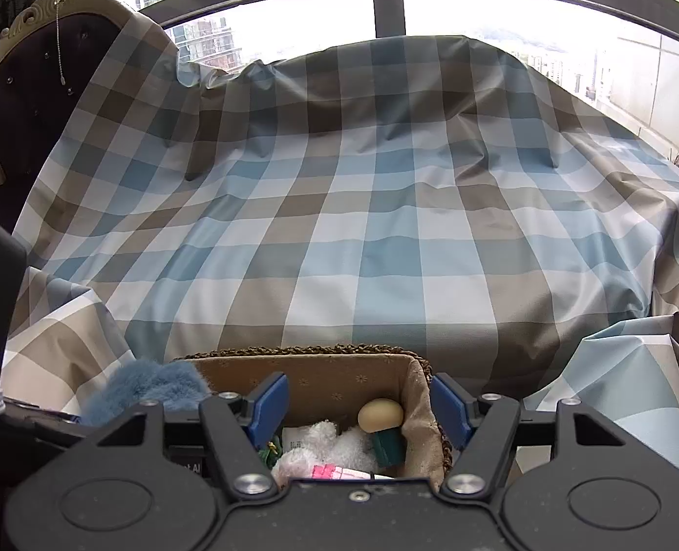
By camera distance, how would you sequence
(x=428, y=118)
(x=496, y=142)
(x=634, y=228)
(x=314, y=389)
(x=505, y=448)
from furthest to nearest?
(x=428, y=118) → (x=496, y=142) → (x=634, y=228) → (x=314, y=389) → (x=505, y=448)

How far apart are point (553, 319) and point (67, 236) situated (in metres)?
0.76

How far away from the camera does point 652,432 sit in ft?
0.41

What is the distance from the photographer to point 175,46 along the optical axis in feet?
2.08

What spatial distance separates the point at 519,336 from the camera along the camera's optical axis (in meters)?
0.29

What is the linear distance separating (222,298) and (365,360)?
169 millimetres

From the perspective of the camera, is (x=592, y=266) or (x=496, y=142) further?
(x=496, y=142)

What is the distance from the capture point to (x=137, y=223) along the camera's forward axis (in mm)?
542

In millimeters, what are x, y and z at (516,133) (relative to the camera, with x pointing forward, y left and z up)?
(546, -301, 249)

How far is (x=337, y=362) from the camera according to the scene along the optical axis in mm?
287

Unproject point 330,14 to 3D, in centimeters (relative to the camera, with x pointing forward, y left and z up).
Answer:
(76.1, 3.2, 66.9)

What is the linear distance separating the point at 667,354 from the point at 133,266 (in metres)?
0.57

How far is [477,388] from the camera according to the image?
0.984 ft

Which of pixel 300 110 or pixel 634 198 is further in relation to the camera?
pixel 300 110

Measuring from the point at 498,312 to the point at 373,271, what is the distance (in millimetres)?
129

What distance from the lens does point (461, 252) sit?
372mm

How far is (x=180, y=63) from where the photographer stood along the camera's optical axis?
64.4cm

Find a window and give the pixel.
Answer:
(498, 8)
